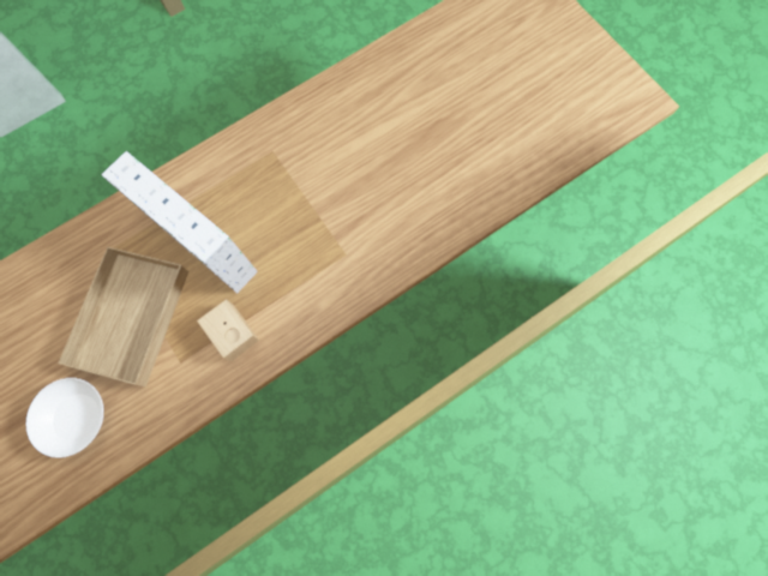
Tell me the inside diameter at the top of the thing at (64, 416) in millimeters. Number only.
134

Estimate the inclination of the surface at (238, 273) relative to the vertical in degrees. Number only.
0

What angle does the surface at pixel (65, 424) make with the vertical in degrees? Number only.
90

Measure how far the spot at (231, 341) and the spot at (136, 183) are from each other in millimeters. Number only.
319

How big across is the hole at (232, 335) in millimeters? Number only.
29

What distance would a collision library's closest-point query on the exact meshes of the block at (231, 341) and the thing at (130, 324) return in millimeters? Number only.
71

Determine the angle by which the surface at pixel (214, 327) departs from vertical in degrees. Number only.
90

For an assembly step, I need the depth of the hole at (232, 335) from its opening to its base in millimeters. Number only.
7

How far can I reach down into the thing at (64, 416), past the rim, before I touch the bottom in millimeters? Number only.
34

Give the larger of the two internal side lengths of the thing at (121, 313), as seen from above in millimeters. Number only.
230

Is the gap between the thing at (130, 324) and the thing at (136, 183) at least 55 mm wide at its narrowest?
Nope.

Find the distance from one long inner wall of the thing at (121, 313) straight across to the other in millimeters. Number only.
150

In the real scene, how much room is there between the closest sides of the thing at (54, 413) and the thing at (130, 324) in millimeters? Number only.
17

